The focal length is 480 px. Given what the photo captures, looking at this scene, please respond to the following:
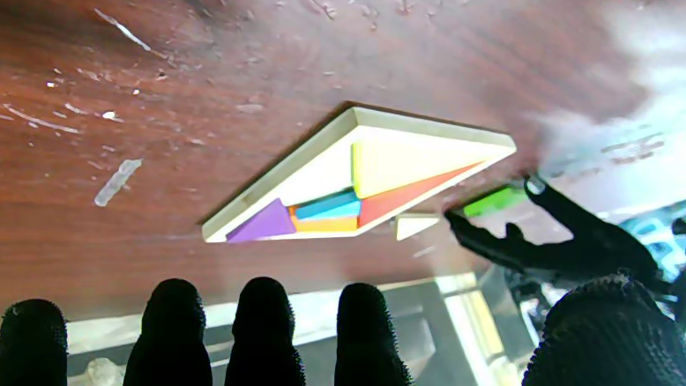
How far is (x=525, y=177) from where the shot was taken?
1.584 feet

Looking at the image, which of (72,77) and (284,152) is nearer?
(72,77)

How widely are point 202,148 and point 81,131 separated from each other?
6.1cm

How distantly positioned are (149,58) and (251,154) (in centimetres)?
10.3

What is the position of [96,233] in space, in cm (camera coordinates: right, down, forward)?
(-16.1, 2.7, 29.5)

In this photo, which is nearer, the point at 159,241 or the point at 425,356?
the point at 159,241

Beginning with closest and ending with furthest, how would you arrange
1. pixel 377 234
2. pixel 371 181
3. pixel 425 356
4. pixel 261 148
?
pixel 261 148
pixel 371 181
pixel 377 234
pixel 425 356

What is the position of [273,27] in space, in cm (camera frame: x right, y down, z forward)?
(-2.5, -5.9, 17.0)

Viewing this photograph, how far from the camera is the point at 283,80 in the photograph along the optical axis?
0.20 m

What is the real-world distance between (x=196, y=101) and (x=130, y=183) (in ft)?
0.26

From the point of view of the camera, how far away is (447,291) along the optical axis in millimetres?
1157

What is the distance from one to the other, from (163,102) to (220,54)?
36 millimetres

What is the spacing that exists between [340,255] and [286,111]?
37.5cm

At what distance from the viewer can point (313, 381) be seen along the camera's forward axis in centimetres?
77.1

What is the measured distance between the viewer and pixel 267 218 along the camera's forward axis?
13.08 inches

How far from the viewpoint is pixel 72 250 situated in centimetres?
31.2

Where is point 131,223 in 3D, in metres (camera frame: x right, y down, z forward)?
(-0.137, 0.020, 0.297)

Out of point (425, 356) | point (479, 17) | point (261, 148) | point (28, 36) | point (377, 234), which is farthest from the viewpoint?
point (425, 356)

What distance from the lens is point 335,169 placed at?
0.30 m

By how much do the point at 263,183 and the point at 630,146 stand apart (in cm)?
36.5

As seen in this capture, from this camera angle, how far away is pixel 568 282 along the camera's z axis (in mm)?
458

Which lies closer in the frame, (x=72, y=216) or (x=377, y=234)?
(x=72, y=216)

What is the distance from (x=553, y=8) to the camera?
220 mm
